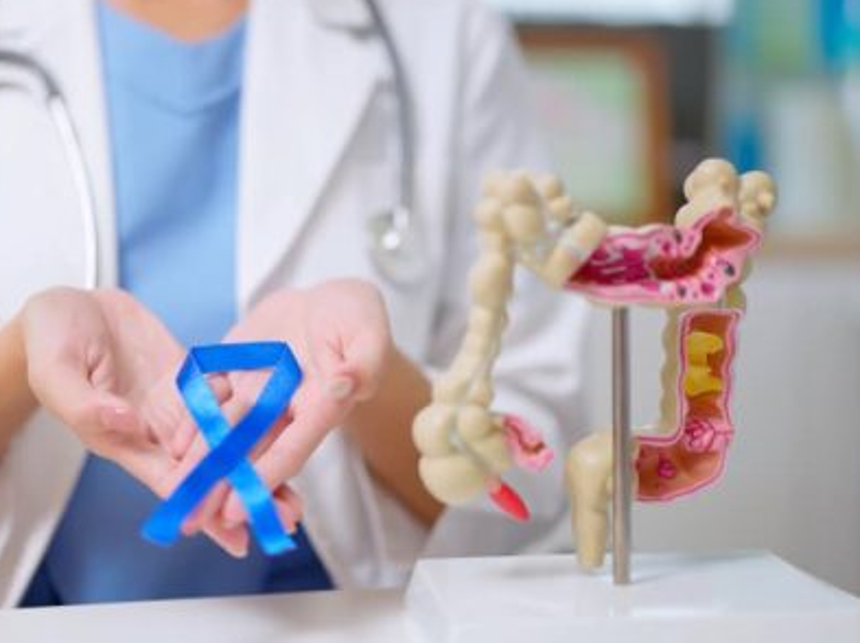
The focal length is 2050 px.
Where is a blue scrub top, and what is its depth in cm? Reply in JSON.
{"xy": [180, 291], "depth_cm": 121.8}
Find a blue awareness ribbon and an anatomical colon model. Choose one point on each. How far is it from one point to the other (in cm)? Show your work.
Blue awareness ribbon: at (230, 440), depth ≈ 90.5 cm
Anatomical colon model: at (607, 278), depth ≈ 88.9 cm
Difference in the image plane ≈ 17.8 cm
Depth difference = 90.5 - 88.9 = 1.6 cm
Straight-line distance = sqrt(difference in the image plane^2 + depth difference^2) = sqrt(17.8^2 + 1.6^2) = 17.9 cm
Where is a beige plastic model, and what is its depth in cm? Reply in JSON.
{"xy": [550, 256], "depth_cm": 86.6}
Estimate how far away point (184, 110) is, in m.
1.26
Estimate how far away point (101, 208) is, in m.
1.22
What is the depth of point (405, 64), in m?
1.30
